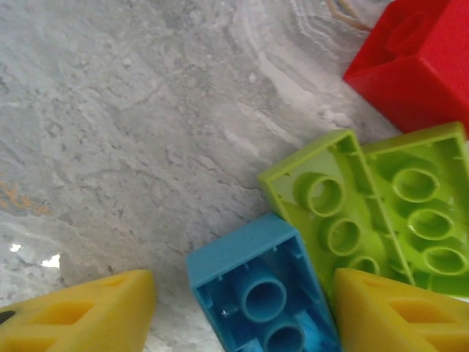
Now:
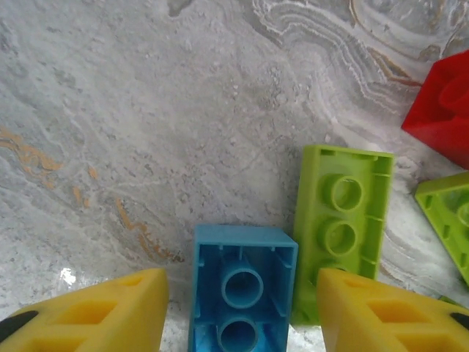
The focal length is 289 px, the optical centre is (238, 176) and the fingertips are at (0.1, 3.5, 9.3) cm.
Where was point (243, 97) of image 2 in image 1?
[144, 7]
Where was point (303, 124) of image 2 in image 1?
[221, 54]
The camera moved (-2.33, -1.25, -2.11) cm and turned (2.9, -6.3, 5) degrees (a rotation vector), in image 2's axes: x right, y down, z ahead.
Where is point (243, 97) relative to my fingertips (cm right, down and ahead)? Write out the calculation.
In image 1: (144, 7)
Lens distortion: small
With the camera's turn undone = (144, 7) rotated by (-2.9, 6.3, -5) degrees = (167, 38)
Shift in x = 167 - 243 = -76 px
Pixels from centre = 167 - 238 = -71 px
Depth = (focal length * move right - pixels from centre * move ahead) / shift = (289 * (-2.33) - (-71) * (-2.11)) / (-76) = (-673.37 - 149.81) / (-76) = -823.18 / (-76) = 10.8 cm
Right of the camera = (x - centre x) * depth / focal length = (243 - 238) * 10.8 / 289 = 0.2 cm
Down from the camera = (y - centre y) * depth / focal length = (97 - 176) * 10.8 / 289 = -3.0 cm
Offset = (right, down, depth) - fingertips = (0.2, -3.0, 10.8) - (0.1, 3.5, 9.3) = (0.1, -6.5, 1.5) cm
Between the fingers? no
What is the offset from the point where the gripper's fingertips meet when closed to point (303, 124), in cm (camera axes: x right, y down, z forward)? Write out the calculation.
In image 1: (221, 54)
Lens distortion: small
With the camera's turn undone = (221, 54) rotated by (-2.9, 6.3, -5) degrees = (243, 72)
Shift in x = 243 - 303 = -60 px
Pixels from centre = 243 - 238 = 5 px
Depth = (focal length * move right - pixels from centre * move ahead) / shift = (289 * (-2.33) - 5 * (-2.11)) / (-60) = (-673.37 - (-10.55)) / (-60) = -662.82 / (-60) = 11.0 cm
Right of the camera = (x - centre x) * depth / focal length = (303 - 238) * 11.0 / 289 = 2.5 cm
Down from the camera = (y - centre y) * depth / focal length = (124 - 176) * 11.0 / 289 = -2.0 cm
Offset = (right, down, depth) - fingertips = (2.5, -2.0, 11.0) - (0.1, 3.5, 9.3) = (2.4, -5.5, 1.7) cm
Between the fingers? no
